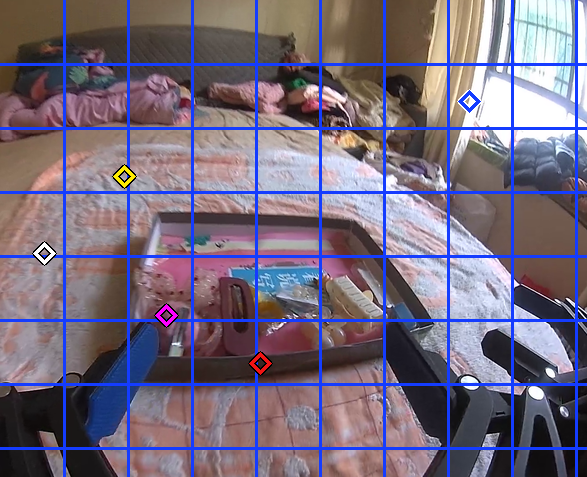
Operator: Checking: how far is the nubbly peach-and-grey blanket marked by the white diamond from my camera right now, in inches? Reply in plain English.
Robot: Looks like 10.3 inches.
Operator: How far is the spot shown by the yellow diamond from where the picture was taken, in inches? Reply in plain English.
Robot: 19.7 inches, roughly.
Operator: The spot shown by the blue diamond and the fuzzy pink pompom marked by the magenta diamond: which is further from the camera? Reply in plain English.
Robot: The spot shown by the blue diamond is farther.
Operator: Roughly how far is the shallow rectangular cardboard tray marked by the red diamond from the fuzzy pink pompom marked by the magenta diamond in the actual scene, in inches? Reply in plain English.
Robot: Straight line: 3.3 inches.
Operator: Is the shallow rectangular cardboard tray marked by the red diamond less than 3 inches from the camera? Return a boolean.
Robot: false
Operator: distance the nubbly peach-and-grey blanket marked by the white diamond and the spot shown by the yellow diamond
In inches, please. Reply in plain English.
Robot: They're about 11.3 inches apart.
